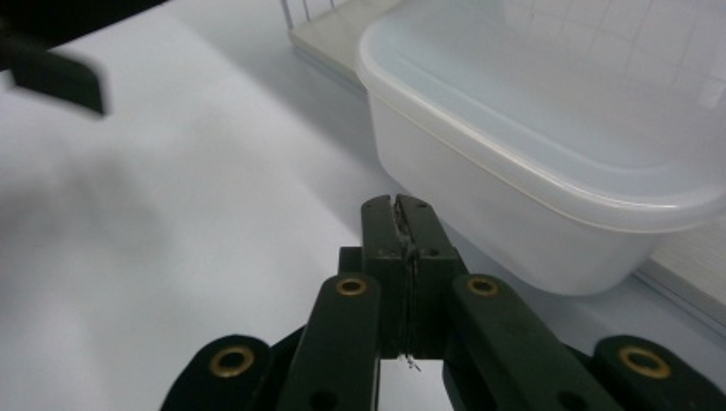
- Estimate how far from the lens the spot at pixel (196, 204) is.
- 8.1 in
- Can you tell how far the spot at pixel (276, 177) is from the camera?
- 8.2 in
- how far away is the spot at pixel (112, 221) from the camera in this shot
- 8.0 in
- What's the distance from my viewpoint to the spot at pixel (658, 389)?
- 2.0 in
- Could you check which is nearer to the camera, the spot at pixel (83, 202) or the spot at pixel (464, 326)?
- the spot at pixel (464, 326)
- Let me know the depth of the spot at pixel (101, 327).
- 6.6 in
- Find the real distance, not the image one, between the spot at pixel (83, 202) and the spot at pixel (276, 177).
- 4.5 in
